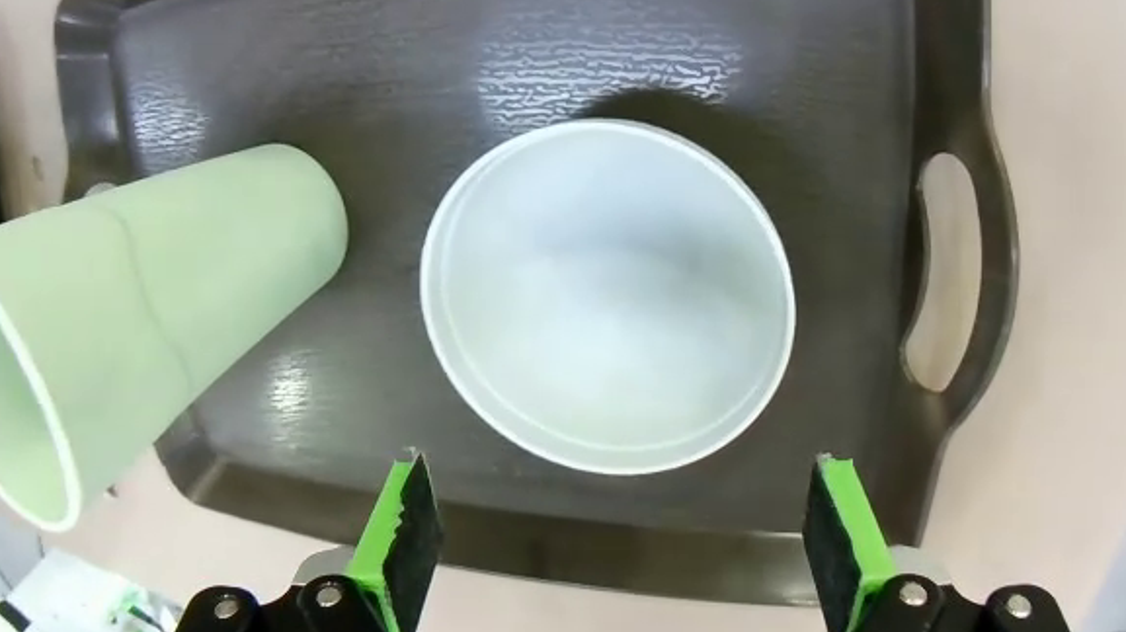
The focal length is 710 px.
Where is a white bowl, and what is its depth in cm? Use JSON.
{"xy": [607, 316], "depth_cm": 25.8}
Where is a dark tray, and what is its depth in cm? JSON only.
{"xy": [564, 28], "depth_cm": 22.9}
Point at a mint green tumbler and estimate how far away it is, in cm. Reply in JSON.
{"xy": [155, 316], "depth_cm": 16.4}
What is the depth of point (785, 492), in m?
0.28
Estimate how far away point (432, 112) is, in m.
0.25
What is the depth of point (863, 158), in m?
0.23
